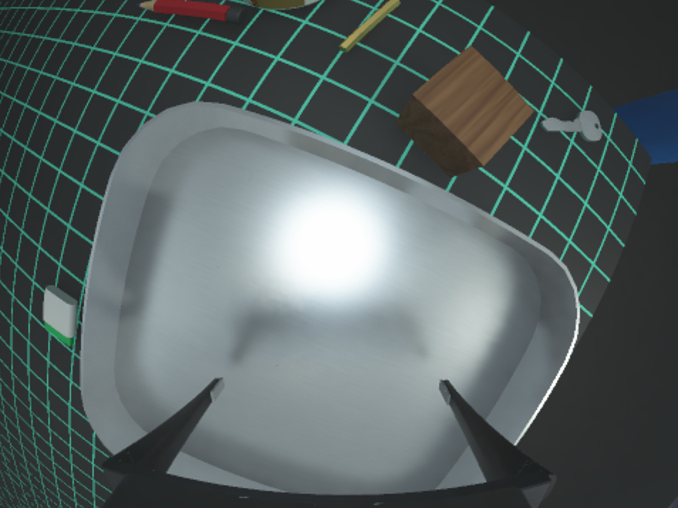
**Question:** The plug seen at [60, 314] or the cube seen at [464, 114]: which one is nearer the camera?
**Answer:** cube

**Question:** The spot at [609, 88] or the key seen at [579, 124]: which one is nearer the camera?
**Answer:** key seen at [579, 124]

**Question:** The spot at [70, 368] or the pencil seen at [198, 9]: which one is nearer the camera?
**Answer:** pencil seen at [198, 9]

